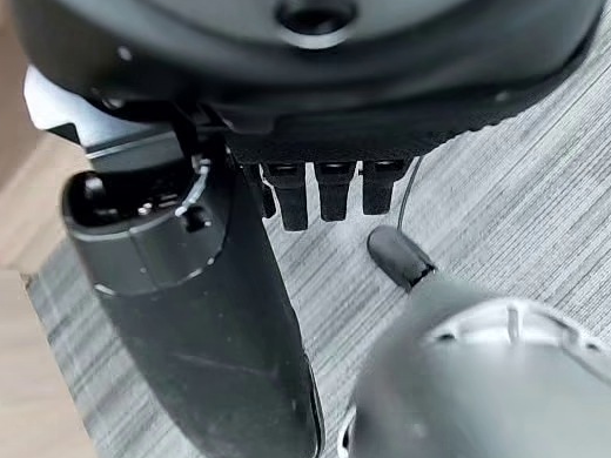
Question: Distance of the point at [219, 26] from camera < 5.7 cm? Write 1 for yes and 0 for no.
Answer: 1

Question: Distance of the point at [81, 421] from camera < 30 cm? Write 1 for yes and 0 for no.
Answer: 0

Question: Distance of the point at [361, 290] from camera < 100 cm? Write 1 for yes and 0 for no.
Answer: 1

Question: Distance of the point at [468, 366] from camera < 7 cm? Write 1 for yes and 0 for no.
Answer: 0

